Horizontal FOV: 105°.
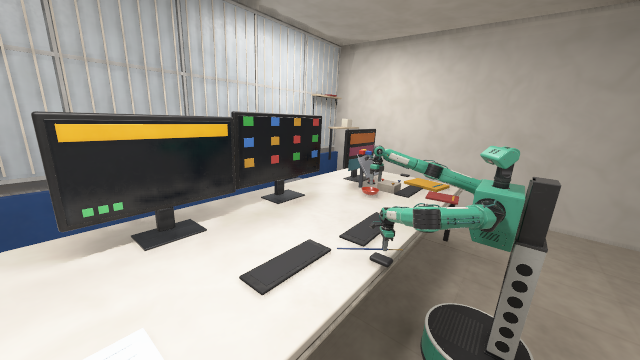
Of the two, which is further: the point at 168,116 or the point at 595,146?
the point at 595,146

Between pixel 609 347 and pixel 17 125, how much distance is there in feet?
16.526

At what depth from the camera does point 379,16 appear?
3825 mm

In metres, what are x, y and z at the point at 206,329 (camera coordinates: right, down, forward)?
(-0.419, 0.551, 0.918)

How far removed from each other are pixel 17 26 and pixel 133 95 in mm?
879

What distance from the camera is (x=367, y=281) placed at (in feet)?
4.100

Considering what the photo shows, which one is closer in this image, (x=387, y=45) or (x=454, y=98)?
(x=454, y=98)

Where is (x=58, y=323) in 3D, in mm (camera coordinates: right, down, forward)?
(-958, 525, 911)

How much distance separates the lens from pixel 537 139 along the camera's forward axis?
374.9 centimetres

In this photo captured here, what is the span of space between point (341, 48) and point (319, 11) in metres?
1.887

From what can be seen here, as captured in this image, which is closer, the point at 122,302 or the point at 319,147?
the point at 122,302

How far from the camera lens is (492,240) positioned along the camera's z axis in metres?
1.277

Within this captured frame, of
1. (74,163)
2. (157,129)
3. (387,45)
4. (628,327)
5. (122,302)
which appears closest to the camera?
(122,302)

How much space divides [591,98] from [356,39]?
378.5cm

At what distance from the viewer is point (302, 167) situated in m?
2.499

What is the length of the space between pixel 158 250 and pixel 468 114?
4.717m

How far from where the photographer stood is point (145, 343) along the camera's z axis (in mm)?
847

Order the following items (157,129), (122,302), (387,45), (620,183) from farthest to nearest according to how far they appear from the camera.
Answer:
(387,45) → (620,183) → (157,129) → (122,302)

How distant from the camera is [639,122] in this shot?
3.123 meters

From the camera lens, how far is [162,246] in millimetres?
1448

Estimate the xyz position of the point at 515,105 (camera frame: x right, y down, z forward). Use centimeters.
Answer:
(301.8, -115.0, 384.3)

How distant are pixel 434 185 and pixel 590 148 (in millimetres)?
2442

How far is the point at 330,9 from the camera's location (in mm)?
3663
